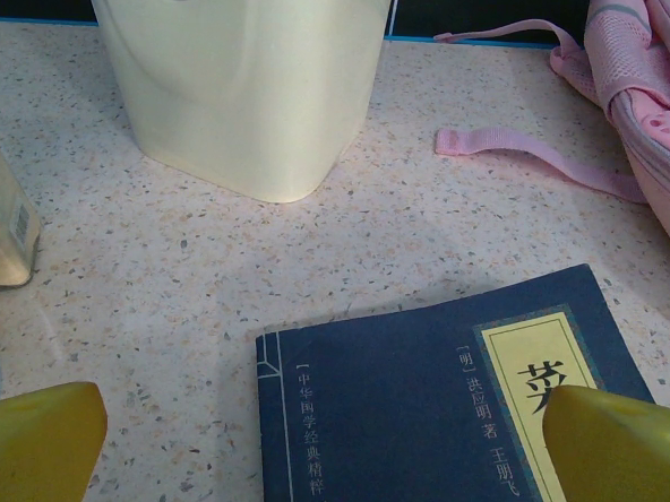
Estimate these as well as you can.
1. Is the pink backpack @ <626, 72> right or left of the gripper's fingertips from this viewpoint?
right
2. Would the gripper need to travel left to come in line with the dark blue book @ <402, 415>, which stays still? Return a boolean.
false
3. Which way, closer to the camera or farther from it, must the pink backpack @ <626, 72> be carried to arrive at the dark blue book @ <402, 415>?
closer
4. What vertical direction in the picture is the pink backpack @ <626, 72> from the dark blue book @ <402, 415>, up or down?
up
